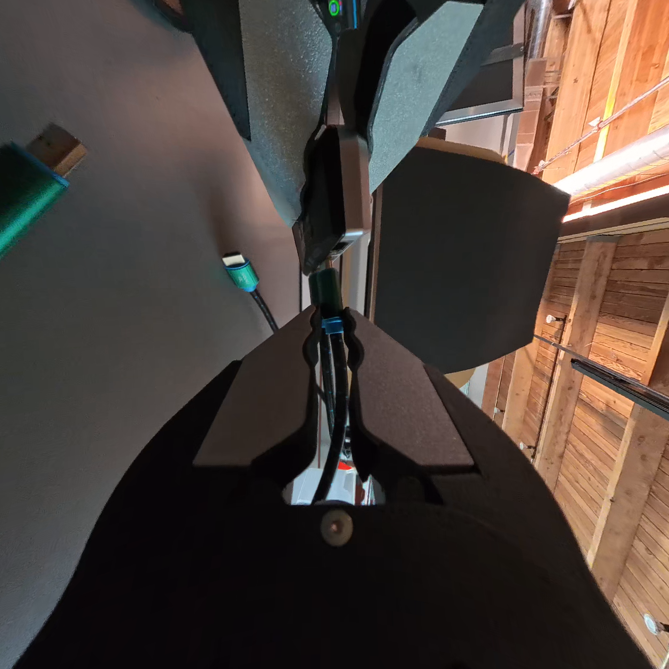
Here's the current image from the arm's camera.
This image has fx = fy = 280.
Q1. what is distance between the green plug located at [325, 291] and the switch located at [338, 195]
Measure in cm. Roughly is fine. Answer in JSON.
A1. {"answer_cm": 4}

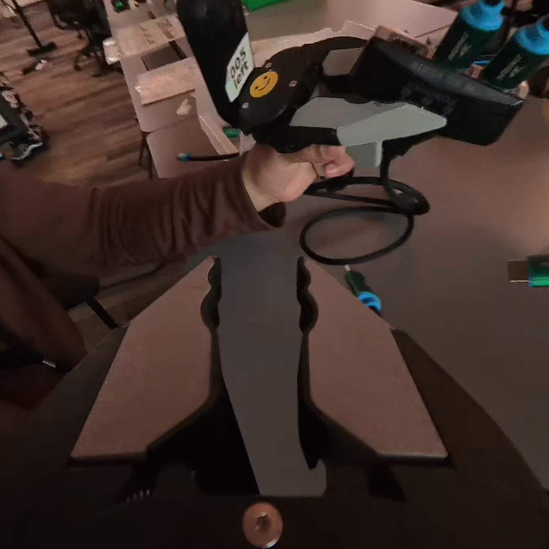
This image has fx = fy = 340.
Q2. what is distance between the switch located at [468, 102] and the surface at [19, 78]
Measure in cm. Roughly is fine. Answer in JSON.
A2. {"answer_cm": 523}

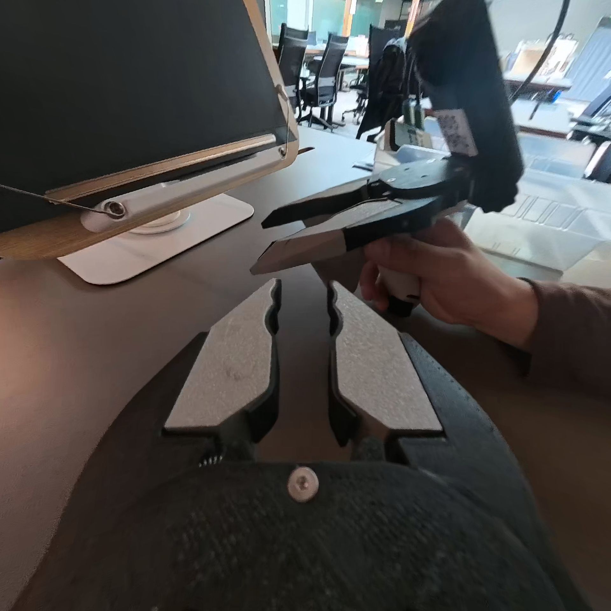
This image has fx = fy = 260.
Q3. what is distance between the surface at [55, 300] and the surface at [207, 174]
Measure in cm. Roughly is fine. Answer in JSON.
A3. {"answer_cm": 18}

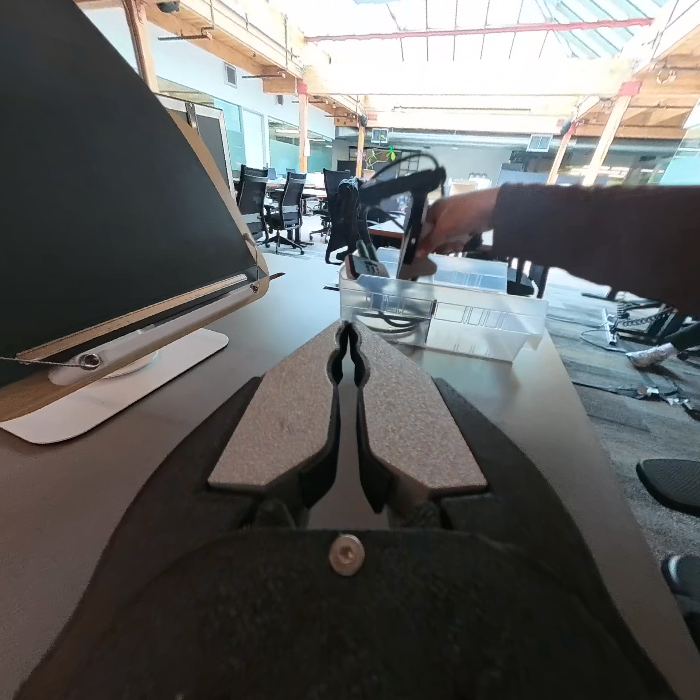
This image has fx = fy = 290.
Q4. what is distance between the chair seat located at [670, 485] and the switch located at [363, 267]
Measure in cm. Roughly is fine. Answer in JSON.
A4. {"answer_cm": 47}

